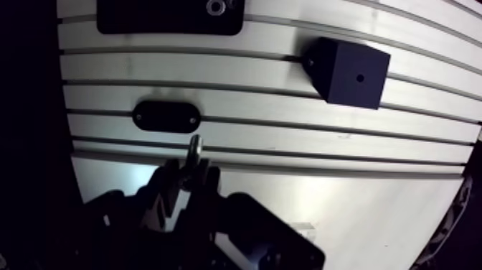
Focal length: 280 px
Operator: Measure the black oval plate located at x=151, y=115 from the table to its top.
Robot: Approximately 18 mm.
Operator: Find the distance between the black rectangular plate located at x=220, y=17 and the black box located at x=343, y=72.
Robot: Approximately 168 mm.
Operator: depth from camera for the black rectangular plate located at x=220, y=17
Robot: Approximately 328 mm.
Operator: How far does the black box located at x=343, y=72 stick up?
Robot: Approximately 74 mm.
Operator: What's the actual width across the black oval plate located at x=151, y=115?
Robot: Approximately 43 mm.
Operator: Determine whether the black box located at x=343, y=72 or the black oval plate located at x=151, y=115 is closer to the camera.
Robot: The black box.
